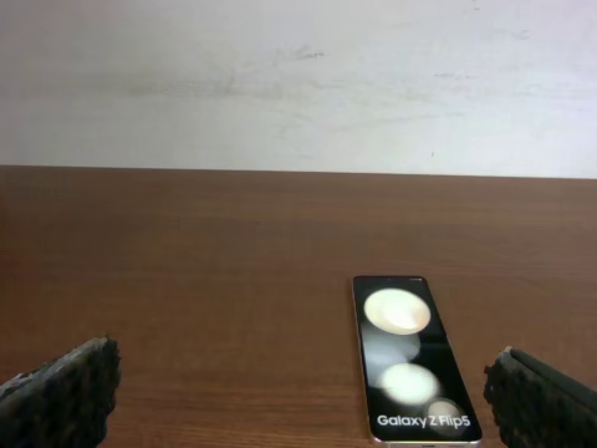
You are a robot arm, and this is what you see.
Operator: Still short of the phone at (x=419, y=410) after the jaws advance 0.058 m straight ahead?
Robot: Yes
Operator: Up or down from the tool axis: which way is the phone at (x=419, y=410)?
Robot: Down
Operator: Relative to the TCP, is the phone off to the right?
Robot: Yes
